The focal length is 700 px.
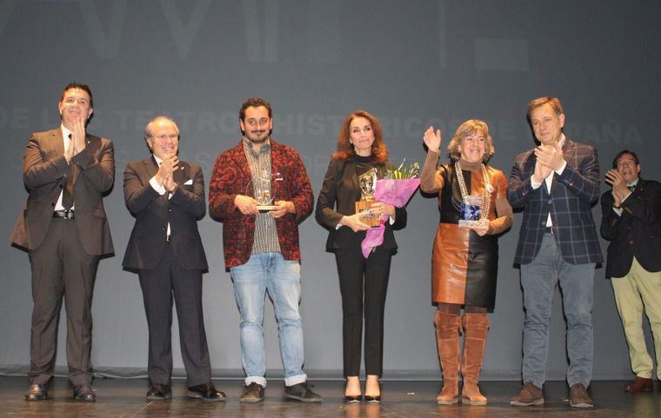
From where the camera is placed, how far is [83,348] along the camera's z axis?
4.00 m

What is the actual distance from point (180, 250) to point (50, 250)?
72cm

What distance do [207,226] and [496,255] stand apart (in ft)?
7.51

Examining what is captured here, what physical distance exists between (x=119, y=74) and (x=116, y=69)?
4cm

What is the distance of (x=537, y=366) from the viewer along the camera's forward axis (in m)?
4.01

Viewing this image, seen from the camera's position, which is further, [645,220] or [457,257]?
[645,220]

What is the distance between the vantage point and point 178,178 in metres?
4.29

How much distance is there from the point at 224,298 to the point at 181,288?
4.01ft

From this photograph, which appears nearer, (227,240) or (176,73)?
(227,240)

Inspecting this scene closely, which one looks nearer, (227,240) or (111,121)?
(227,240)

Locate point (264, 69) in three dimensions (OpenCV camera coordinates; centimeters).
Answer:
(-52, -109, 552)

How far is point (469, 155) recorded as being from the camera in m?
4.18

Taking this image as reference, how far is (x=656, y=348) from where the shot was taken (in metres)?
5.10

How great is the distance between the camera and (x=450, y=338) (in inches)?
160

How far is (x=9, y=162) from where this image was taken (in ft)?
17.5

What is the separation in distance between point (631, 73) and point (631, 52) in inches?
6.9

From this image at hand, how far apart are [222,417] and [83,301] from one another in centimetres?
114

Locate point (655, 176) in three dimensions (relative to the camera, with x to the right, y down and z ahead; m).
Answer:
(2.65, -0.26, 5.73)

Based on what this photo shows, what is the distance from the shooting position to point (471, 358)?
13.3 ft

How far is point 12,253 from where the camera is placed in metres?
5.29

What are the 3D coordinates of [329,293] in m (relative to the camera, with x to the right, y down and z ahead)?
(-0.01, 0.65, 5.41)
